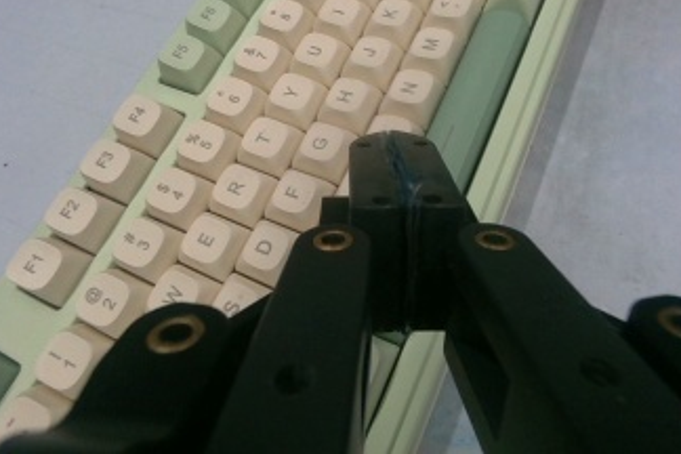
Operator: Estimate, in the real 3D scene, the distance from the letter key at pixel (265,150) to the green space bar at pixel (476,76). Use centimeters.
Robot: 7.2 cm
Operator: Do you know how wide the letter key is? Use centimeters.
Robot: 1.7 cm
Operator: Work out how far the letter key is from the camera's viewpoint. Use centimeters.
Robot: 14.8 cm
